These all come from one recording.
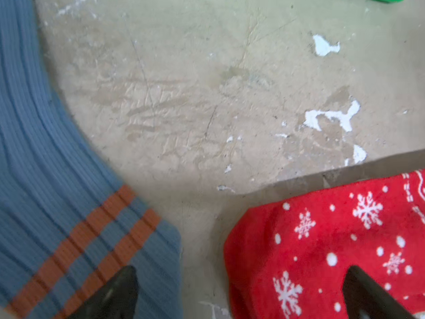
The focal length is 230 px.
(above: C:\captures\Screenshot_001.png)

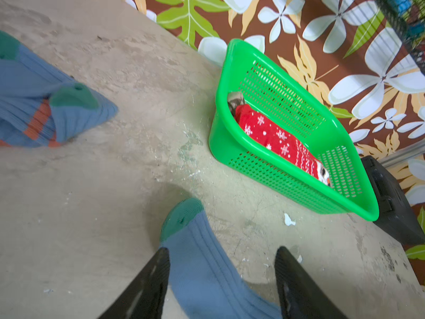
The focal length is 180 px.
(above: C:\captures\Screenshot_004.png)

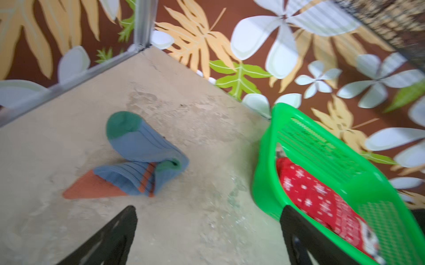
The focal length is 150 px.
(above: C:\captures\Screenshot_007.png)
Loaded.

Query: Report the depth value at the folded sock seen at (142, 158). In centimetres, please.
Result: From the viewpoint of this photo, the folded sock seen at (142, 158) is 22.3 centimetres away.
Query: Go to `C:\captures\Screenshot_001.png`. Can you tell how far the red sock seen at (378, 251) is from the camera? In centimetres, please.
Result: The distance between the lens and the red sock seen at (378, 251) is 13.5 centimetres.
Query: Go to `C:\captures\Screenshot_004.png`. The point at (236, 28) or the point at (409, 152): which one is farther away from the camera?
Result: Depth comparison of the point at (236, 28) and the point at (409, 152): the farther is the point at (409, 152).
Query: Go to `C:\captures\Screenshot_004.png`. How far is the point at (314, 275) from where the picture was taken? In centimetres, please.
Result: Looking through the camera, the point at (314, 275) is about 29.4 centimetres away.
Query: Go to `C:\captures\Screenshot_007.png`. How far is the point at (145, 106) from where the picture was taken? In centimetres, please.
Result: The depth of the point at (145, 106) is 30.6 centimetres.
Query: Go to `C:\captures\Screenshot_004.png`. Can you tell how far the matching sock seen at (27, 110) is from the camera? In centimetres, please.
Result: The distance between the camera and the matching sock seen at (27, 110) comes out to 17.9 centimetres.
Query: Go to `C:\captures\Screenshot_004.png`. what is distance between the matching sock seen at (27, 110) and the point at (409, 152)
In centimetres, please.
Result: Measured point to point, the matching sock seen at (27, 110) and the point at (409, 152) are 103.5 centimetres apart.
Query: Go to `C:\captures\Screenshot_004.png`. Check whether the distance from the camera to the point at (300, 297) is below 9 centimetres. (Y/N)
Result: Y
